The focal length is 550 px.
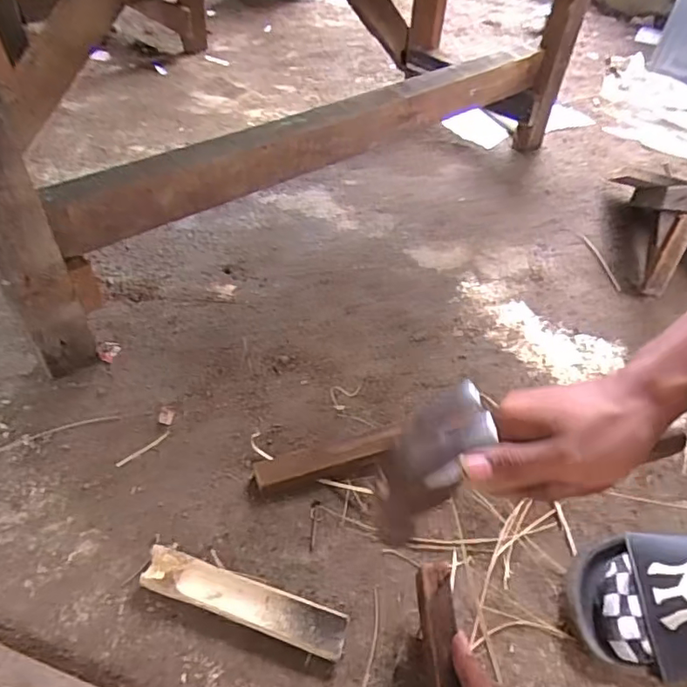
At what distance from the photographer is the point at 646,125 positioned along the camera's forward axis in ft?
3.944

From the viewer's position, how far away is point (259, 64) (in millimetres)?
1194

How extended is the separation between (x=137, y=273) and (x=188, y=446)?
287mm

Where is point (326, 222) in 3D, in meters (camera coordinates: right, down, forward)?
(-0.026, -0.186, 0.849)

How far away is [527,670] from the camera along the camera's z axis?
0.449 meters

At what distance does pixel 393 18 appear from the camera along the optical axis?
99.0 cm

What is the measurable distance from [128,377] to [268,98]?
2.361 ft

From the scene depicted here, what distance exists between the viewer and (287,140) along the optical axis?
2.172 feet

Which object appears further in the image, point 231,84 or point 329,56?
point 329,56

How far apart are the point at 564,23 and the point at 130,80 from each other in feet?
2.724

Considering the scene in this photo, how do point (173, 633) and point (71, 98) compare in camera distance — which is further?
point (71, 98)

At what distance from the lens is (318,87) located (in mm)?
1154

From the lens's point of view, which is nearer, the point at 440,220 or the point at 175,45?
the point at 440,220

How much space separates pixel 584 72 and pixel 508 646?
1385 millimetres

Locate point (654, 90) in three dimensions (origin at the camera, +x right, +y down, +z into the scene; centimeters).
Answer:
(75.2, -61.3, 133.1)

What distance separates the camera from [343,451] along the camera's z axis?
0.557m

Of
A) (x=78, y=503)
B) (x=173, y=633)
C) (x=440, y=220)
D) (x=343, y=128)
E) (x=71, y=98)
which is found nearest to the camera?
(x=173, y=633)

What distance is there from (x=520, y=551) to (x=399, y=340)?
0.284 meters

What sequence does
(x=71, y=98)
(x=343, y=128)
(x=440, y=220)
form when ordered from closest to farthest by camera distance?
(x=343, y=128) < (x=440, y=220) < (x=71, y=98)

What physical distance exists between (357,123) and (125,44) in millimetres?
855

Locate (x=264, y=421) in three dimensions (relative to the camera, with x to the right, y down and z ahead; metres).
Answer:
(-0.086, 0.085, 0.601)

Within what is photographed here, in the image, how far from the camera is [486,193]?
0.945 metres

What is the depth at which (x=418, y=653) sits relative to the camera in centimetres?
42.8
